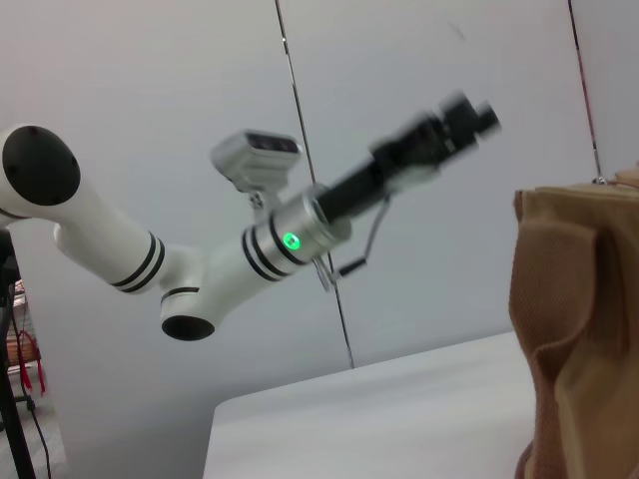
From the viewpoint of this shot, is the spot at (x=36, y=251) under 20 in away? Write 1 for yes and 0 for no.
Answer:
0
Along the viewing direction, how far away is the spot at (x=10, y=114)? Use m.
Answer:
0.769 m.
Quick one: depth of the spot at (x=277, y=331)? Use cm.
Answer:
82.9 cm.
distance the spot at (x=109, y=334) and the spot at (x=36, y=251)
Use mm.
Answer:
142 mm.
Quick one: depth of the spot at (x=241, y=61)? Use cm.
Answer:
78.9 cm.
